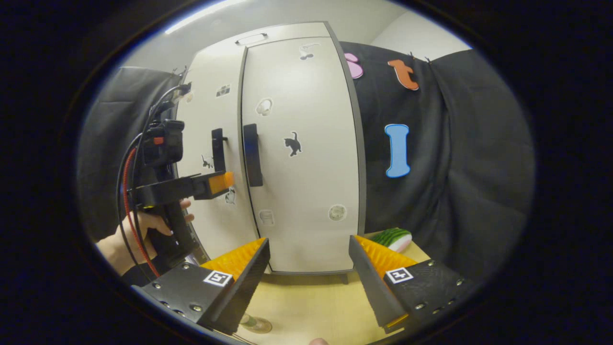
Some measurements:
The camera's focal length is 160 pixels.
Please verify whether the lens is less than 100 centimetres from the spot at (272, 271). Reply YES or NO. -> YES
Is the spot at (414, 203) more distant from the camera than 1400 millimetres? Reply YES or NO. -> NO
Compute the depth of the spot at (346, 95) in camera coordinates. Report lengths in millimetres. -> 285
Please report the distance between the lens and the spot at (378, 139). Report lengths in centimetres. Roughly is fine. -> 65
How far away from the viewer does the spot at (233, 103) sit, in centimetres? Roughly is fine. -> 30
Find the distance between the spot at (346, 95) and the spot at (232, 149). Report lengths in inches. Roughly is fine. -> 11
